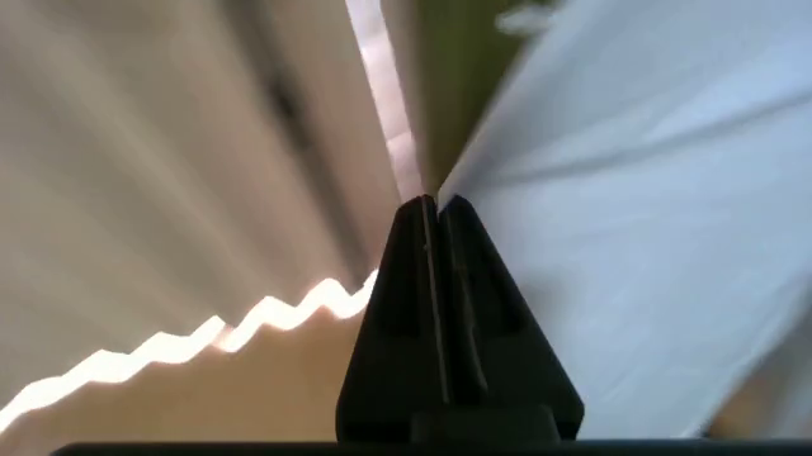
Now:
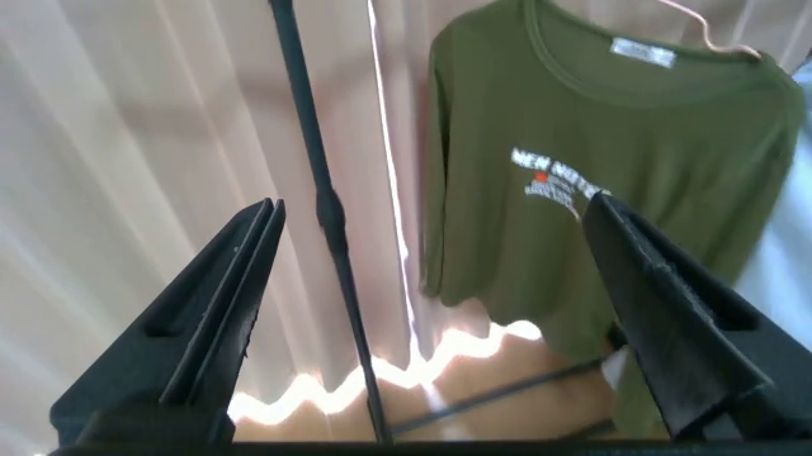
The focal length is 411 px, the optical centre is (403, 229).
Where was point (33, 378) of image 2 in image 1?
[67, 286]
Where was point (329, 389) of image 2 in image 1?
[349, 292]
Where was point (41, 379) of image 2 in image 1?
[74, 287]
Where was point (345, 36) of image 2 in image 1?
out of view
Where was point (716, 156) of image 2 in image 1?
out of view
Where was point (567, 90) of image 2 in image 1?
out of view
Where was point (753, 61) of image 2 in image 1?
out of view
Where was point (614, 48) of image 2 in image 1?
out of view
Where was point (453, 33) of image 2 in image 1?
out of view
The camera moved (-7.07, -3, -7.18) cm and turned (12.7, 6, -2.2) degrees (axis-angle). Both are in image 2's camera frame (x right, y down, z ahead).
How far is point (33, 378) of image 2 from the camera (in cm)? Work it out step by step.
In image 1: (67, 286)
Lens distortion: small
Without the rotation = (67, 286) rotated by (-12.7, -6, 2.2) degrees = (-40, 378)
Shift in x = -40 - 33 = -73 px
Pixels from centre = -40 - 403 = -443 px
Depth = (focal length × move right - pixels from centre × move ahead) / shift = (411 × (-7.07) - (-443) × (-7.18)) / (-73) = (-2905.77 - 3180.74) / (-73) = -6086.51 / (-73) = 83.4 cm
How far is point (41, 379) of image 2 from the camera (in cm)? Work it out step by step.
In image 1: (74, 287)
Lens distortion: too large to triangulate
Depth by eye ≈ 83.7 cm
